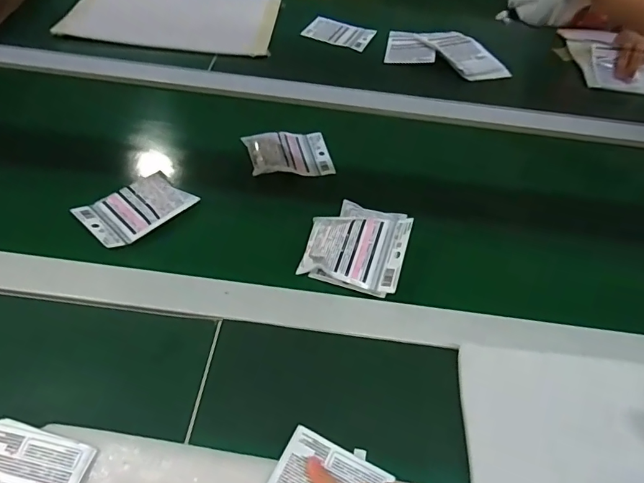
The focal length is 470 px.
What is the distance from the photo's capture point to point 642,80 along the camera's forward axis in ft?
3.012

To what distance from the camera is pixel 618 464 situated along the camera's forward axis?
0.450 meters

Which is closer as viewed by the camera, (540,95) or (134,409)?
(134,409)

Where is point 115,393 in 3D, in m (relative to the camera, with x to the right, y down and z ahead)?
(-0.315, 0.231, 0.711)

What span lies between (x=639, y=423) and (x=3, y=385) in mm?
731

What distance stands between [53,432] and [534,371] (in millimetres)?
479

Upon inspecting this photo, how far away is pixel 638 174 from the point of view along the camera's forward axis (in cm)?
95.6

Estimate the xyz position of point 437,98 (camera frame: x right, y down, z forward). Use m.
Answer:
(0.212, -0.264, 0.859)

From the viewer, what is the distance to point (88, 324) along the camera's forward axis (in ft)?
2.196

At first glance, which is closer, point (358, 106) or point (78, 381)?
point (78, 381)

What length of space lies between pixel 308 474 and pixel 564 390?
284 mm

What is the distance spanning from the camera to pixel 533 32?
116.8 centimetres

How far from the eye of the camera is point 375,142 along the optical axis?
2.833 feet

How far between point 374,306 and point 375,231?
0.313ft

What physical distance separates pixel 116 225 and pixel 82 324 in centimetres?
17.7

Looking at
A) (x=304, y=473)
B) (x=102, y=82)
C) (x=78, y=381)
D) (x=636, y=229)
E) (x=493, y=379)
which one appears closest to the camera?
(x=304, y=473)

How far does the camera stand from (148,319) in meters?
0.737

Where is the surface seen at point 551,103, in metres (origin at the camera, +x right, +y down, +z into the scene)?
(0.582, -0.351, 1.192)

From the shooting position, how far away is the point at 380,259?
1.861ft

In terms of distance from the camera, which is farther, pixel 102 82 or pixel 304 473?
pixel 102 82

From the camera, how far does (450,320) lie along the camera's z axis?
548 mm

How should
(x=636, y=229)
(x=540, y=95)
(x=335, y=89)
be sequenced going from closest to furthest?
(x=335, y=89) → (x=636, y=229) → (x=540, y=95)

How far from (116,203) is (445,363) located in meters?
0.452
